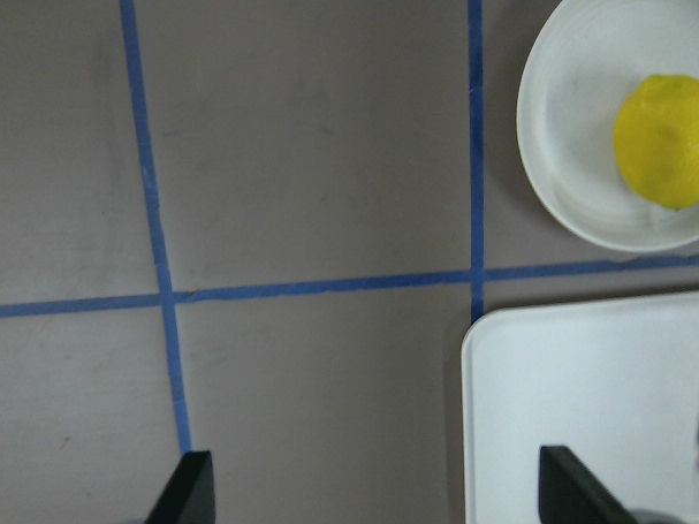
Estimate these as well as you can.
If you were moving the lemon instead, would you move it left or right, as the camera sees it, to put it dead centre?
left

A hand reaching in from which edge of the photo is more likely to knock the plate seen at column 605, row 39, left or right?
right

